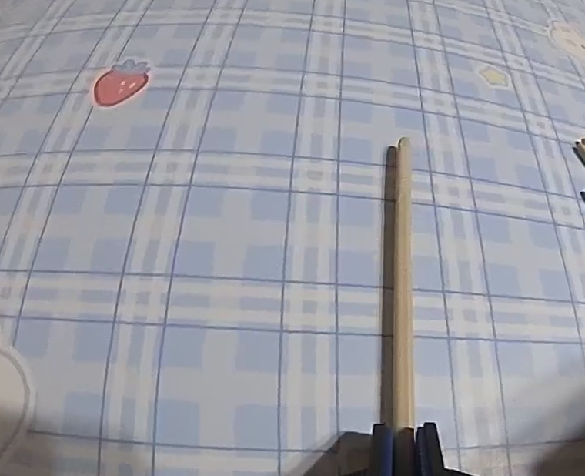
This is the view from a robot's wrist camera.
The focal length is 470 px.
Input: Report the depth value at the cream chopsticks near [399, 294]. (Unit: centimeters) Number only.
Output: 14.2
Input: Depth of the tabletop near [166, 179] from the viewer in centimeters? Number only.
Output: 16.4
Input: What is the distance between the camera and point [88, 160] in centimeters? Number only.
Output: 16.7
